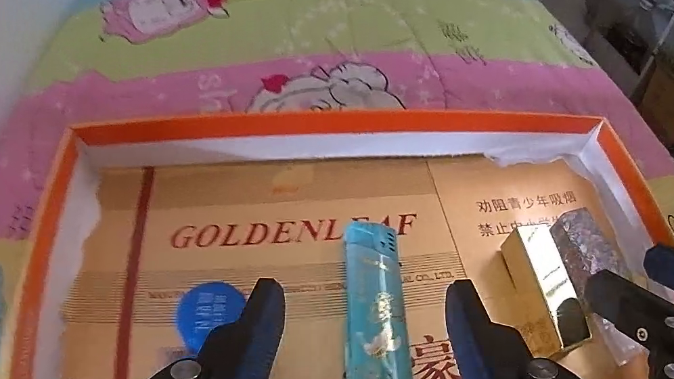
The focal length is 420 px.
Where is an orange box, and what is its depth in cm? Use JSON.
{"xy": [308, 125], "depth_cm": 19.8}
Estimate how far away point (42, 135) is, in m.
0.203
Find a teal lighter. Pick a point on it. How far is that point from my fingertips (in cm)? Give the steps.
Where the fingertips would meet: at (366, 288), depth ~ 13.1 cm
Teal lighter: at (377, 323), depth ~ 14.9 cm
Ahead = object depth - fingertip depth = 14.9 - 13.1 = 1.8 cm
Right of the fingertips ~ 0.4 cm
Down from the fingertips ~ 1.9 cm
Distance = sqrt(ahead**2 + right**2 + down**2) = sqrt(1.8**2 + 0.4**2 + 1.9**2) = 2.6 cm
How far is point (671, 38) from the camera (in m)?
1.031
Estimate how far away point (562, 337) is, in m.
0.148
